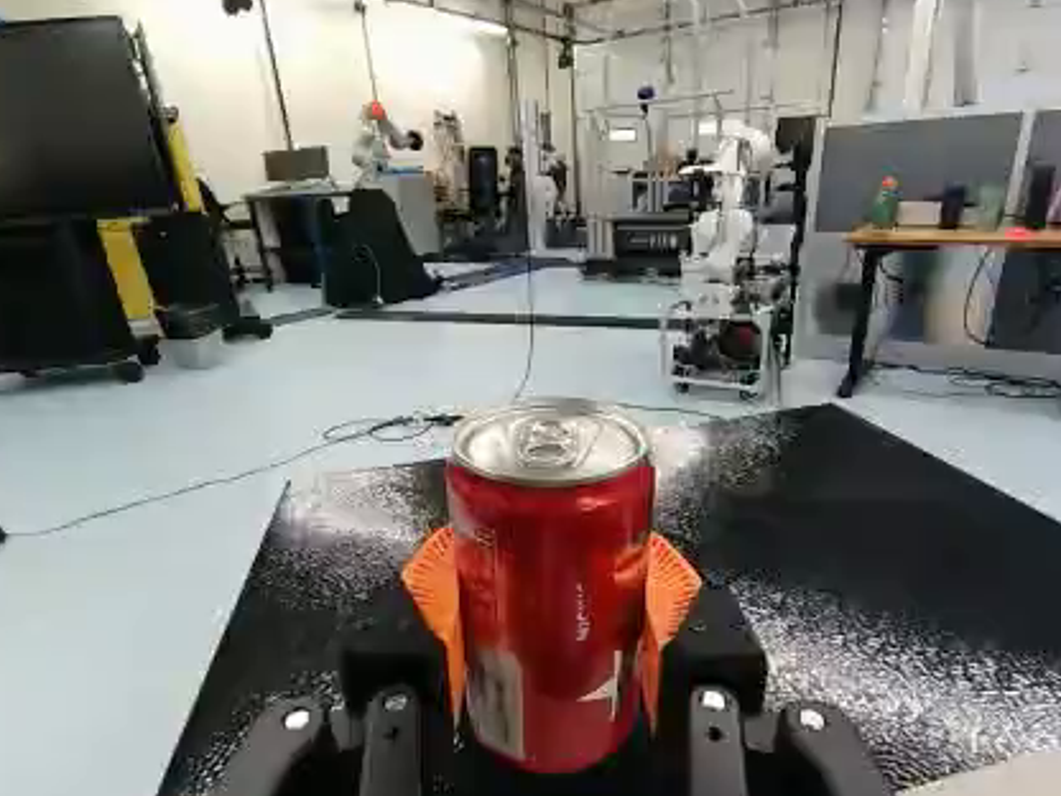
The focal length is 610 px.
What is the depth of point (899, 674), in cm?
26.6
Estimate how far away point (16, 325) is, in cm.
340.2
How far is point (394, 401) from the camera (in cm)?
305.6
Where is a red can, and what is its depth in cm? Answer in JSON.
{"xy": [572, 567], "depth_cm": 16.3}
